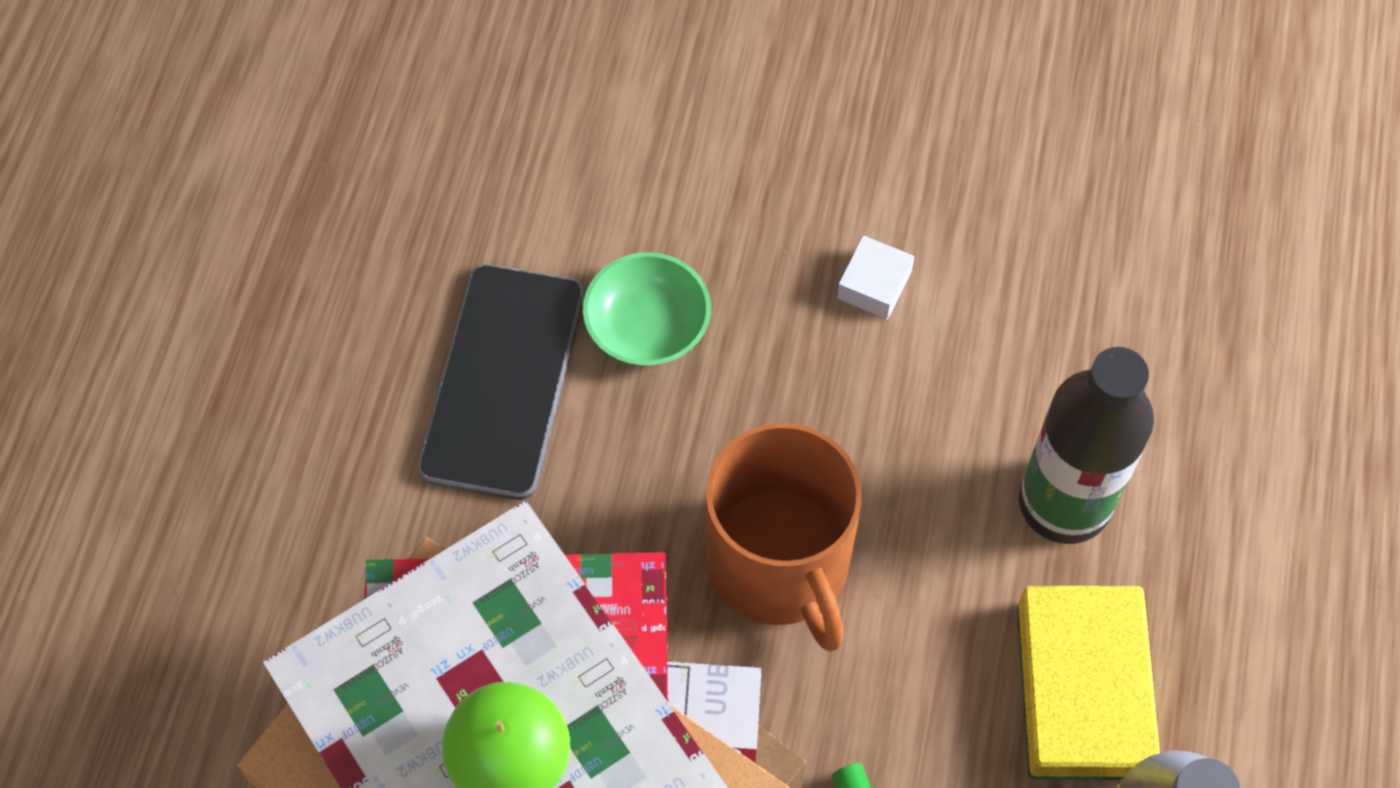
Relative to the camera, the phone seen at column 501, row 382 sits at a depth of 1.24 metres.
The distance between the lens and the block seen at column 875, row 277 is 1.26 metres.
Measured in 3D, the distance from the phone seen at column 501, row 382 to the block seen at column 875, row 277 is 0.24 metres.
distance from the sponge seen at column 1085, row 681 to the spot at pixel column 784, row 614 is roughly 0.17 metres
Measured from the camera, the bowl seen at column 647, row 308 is 1.27 metres away.
